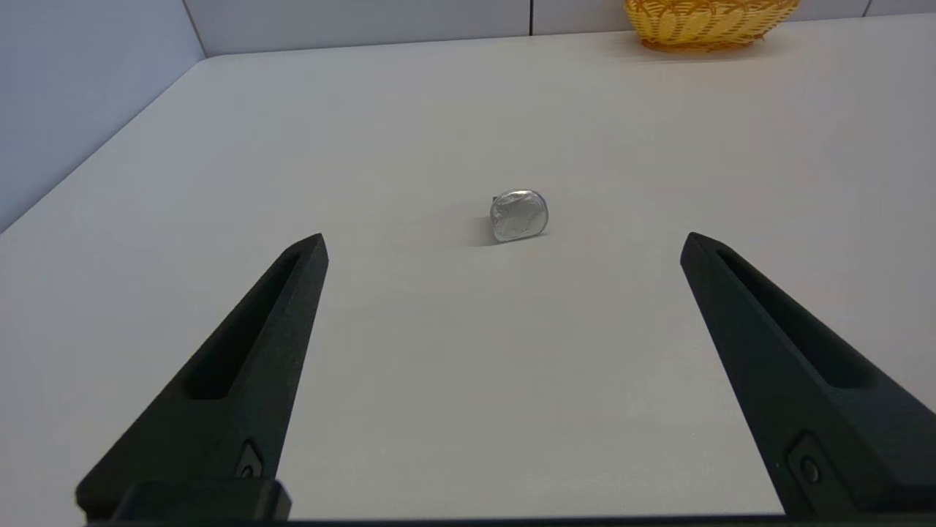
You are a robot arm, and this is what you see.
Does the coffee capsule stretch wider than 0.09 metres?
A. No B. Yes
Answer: A
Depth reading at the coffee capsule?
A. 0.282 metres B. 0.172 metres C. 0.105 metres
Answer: A
